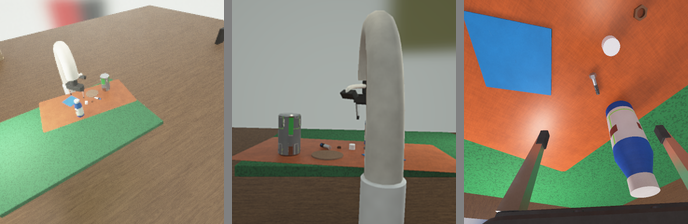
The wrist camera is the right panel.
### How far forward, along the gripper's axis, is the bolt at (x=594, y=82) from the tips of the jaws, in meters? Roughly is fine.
0.09

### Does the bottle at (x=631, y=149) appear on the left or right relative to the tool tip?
right

